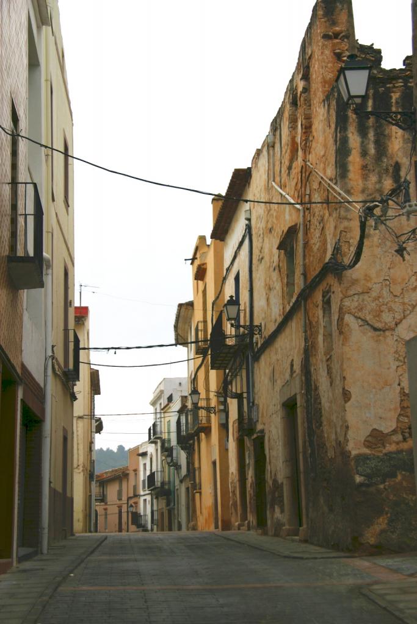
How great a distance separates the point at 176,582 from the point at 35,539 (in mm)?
6148

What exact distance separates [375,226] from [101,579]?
4.99m

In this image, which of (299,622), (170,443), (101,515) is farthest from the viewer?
(101,515)

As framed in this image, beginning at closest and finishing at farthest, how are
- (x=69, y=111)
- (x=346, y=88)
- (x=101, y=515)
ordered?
(x=346, y=88), (x=69, y=111), (x=101, y=515)

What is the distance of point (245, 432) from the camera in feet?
69.1

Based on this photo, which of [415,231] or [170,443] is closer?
[415,231]

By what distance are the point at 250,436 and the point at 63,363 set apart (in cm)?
488

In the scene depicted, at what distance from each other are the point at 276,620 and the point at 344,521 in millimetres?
5741

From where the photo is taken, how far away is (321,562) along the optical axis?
10609 millimetres

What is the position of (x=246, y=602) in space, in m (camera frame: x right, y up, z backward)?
(0.31, -2.41, -7.36)

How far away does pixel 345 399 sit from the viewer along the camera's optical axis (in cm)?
1202

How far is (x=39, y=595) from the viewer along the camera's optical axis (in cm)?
792

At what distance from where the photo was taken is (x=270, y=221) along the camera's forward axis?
18.5m

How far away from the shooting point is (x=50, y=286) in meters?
15.2

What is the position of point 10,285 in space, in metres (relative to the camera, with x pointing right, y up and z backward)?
(-2.42, 0.32, -10.89)

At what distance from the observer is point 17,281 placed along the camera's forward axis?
11.0 metres

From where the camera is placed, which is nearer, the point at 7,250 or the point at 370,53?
the point at 7,250

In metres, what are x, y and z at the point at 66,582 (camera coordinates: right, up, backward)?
(-1.47, -2.80, -9.20)

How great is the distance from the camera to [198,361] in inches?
1416

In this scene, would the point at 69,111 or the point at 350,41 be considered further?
the point at 69,111

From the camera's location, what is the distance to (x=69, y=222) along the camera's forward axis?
838 inches

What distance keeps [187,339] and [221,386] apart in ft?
45.4

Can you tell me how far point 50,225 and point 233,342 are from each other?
7.40 metres
